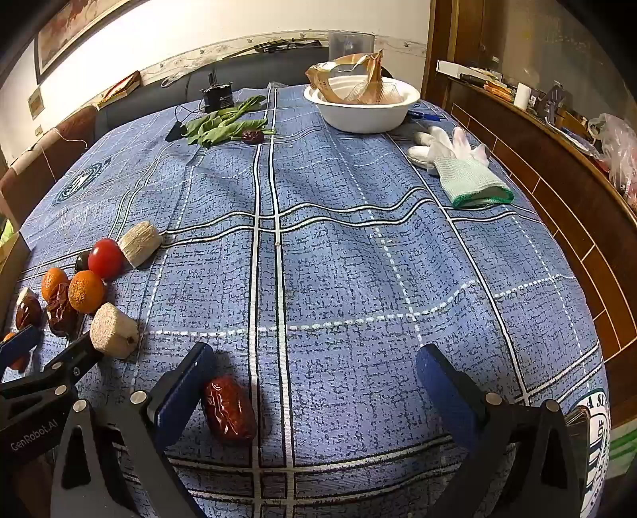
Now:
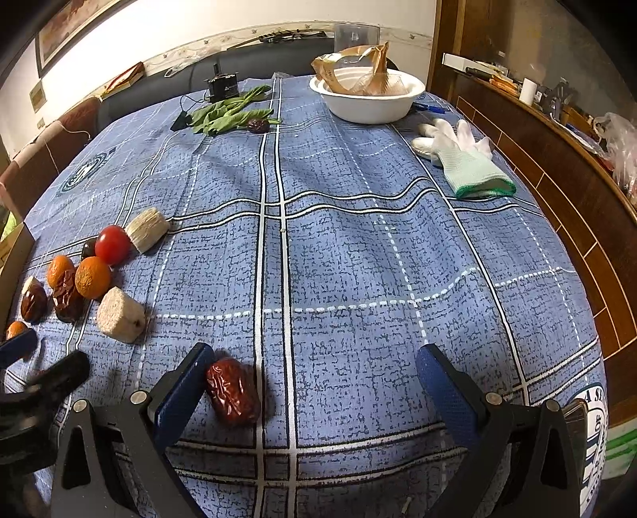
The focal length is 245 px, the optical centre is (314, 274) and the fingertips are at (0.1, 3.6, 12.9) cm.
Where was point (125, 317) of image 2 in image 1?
[117, 334]
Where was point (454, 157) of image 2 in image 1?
[450, 166]
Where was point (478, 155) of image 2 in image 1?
[474, 163]
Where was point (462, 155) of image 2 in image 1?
[458, 164]
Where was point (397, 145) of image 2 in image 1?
[392, 154]
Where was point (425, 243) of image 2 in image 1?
[423, 255]
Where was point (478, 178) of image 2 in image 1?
[475, 186]
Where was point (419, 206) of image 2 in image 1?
[416, 216]
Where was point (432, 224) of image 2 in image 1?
[430, 236]
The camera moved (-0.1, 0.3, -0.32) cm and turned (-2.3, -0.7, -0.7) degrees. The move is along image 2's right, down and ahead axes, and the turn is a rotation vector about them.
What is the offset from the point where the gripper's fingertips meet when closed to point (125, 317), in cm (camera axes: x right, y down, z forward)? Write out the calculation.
In image 1: (117, 334)
Lens distortion: too large to triangulate
Depth: about 10.1 cm
Right of the camera: about -10.2 cm
Down from the camera: about 2.3 cm
Offset = (right, down, depth) - fingertips = (-10.2, 2.3, 10.1) - (0.1, 3.6, 12.9) = (-10.3, -1.3, -2.8) cm
Is that point where the fingertips would close? no
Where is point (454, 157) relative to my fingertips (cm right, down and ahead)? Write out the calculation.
In image 1: (450, 166)
Lens distortion: too large to triangulate
Depth: about 18.5 cm
Right of the camera: about 13.2 cm
Down from the camera: about -11.1 cm
Offset = (right, down, depth) - fingertips = (13.2, -11.1, 18.5) - (0.1, 3.6, 12.9) = (13.1, -14.7, 5.6) cm
Is that point where the fingertips would close? no
